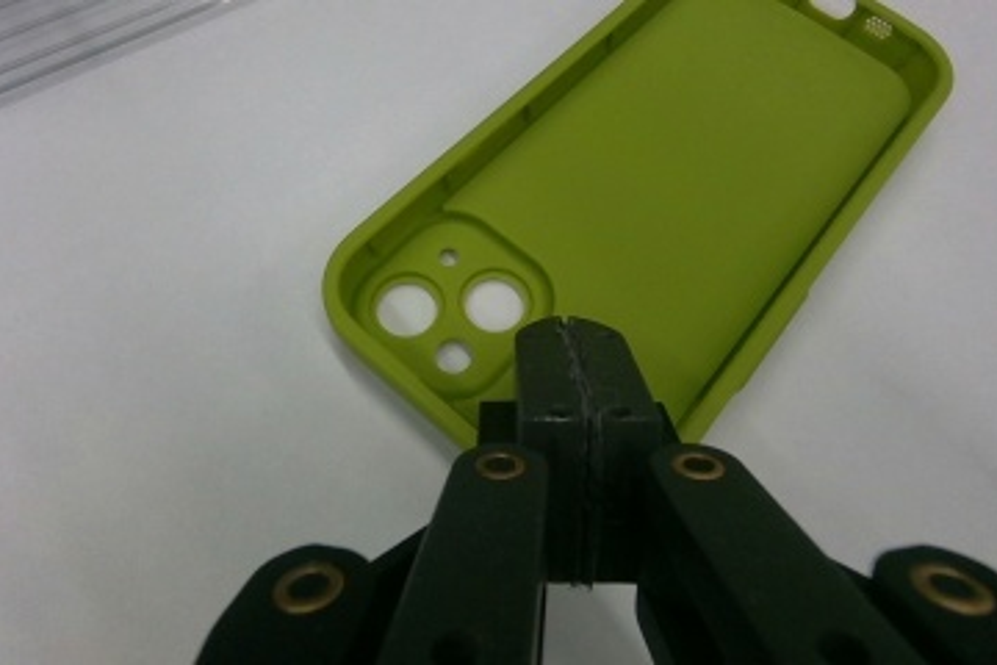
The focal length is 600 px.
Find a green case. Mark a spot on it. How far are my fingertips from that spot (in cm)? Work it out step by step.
Where the fingertips would meet: at (561, 367), depth ≈ 11.2 cm
Green case: at (646, 200), depth ≈ 13.6 cm
Ahead = object depth - fingertip depth = 13.6 - 11.2 = 2.4 cm
Right of the fingertips ≈ 2.1 cm
Down from the fingertips ≈ -3.6 cm
Total distance = √(ahead² + right² + down²) = √(2.4² + 2.1² + (-3.6)²) = 4.8 cm
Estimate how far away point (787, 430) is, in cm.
12.1
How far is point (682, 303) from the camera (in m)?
0.13
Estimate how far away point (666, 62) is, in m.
0.15
